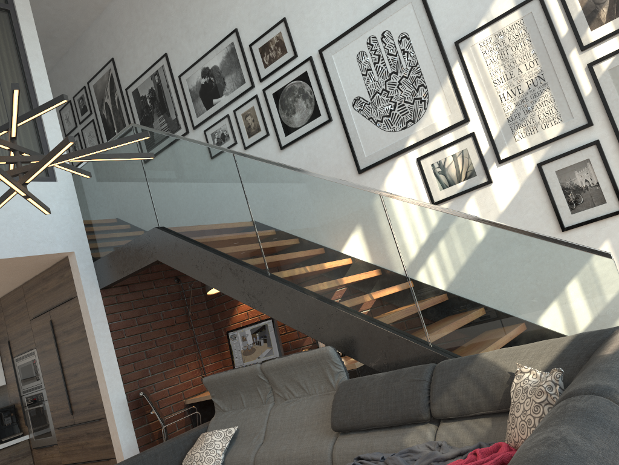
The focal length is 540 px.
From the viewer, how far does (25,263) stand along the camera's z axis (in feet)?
16.1

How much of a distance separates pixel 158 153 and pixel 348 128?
1635 mm

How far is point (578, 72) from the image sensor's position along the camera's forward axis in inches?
140

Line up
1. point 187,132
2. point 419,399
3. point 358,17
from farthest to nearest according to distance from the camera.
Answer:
point 187,132 > point 358,17 > point 419,399

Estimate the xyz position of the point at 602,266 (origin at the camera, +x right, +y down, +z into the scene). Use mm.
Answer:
(1376, 160, 2513)

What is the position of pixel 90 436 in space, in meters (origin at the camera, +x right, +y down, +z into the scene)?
(-2.08, 1.93, 5.08)

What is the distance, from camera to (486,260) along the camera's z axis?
2849 millimetres

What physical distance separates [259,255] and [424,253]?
1283 millimetres

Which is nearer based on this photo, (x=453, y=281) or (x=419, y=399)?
(x=419, y=399)

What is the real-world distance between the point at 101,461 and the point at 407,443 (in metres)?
3.48

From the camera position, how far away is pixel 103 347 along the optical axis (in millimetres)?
4938

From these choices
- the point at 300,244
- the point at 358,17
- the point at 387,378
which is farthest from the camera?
the point at 358,17

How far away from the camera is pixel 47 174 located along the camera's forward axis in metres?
5.12

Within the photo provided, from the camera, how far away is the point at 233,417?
12.5 feet

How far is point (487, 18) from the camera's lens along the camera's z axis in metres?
3.89

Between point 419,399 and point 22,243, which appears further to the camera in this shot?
point 22,243

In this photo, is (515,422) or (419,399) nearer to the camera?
(515,422)

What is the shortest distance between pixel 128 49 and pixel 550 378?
6.14 m

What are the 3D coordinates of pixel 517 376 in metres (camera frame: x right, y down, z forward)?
(0.91, 0.62, 2.33)

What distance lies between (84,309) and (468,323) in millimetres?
3600

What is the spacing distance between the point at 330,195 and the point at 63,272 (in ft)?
10.2

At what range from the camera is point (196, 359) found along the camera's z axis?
566cm

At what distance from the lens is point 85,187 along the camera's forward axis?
205 inches
